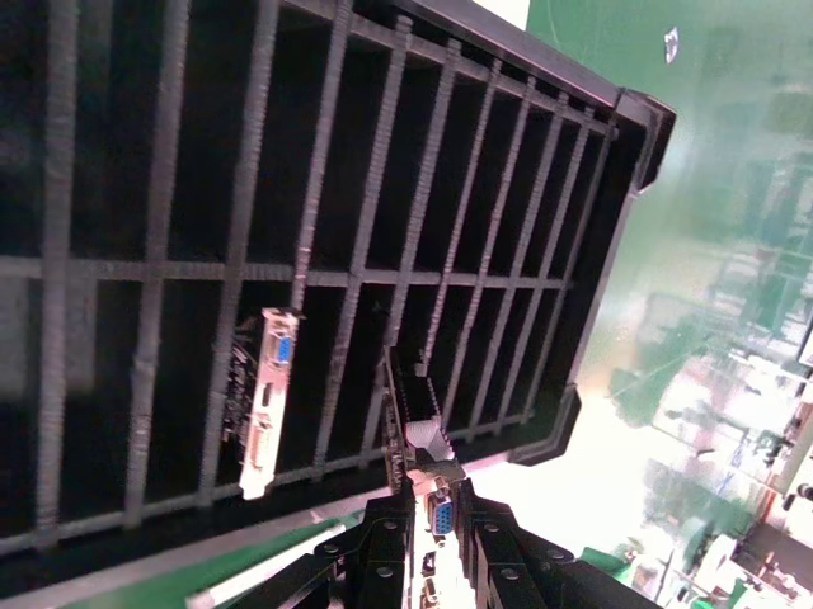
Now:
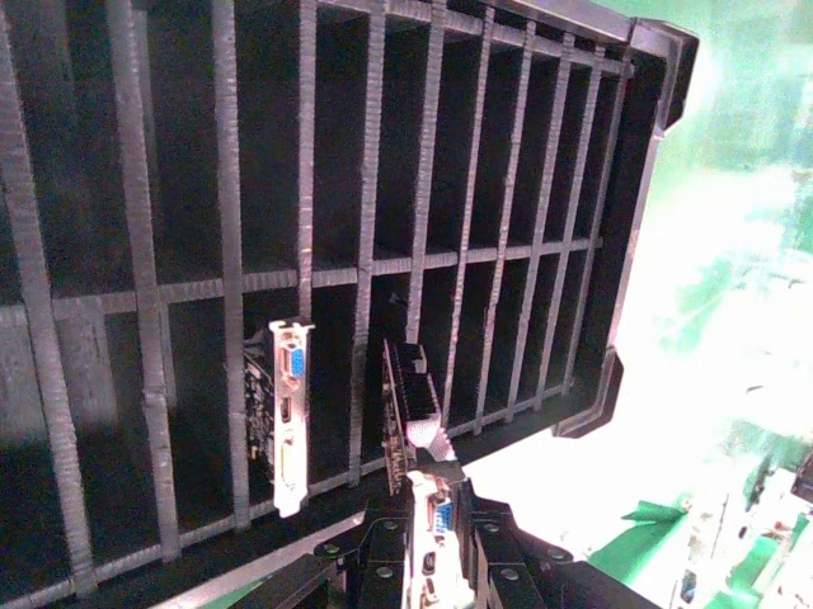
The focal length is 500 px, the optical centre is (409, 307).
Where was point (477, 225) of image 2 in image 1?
[461, 251]
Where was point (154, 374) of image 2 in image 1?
[147, 343]
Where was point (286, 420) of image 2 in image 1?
[265, 404]
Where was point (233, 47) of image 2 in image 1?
[269, 59]
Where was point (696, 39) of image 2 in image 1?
[674, 114]
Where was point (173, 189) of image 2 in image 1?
[187, 177]
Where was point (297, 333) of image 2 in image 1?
[288, 322]
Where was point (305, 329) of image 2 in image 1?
[296, 319]
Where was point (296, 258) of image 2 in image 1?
[295, 255]
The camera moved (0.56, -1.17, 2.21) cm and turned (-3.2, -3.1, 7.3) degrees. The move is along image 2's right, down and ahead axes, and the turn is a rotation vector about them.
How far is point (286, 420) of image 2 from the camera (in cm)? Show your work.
Match in image 1: (265, 404)
Lens distortion: small
Corrected for the turn = (265, 404) rotated by (3.2, 3.1, -7.3) degrees = (306, 390)
Parallax in y = 390 - 420 = -30 px
Pixels from centre = 390 - 307 = 83 px
Depth = (focal length × move down - pixels from centre × move ahead) / parallax = (500 × (-1.17) - 83 × 2.21) / (-30) = (-585 - 183.43) / (-30) = -768.43 / (-30) = 25.6 cm
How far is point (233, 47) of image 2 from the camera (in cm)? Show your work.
Match in image 1: (269, 59)
Lens distortion: small
Corrected for the turn = (269, 59) rotated by (3.2, 3.1, -7.3) degrees = (262, 46)
Parallax in x = 262 - 233 = 29 px
Pixels from centre = 262 - 409 = -147 px
Depth = (focal length × move right - pixels from centre × move ahead) / parallax = (500 × 0.56 - (-147) × 2.21) / 29 = (280 - (-324.87)) / 29 = 604.87 / 29 = 20.9 cm
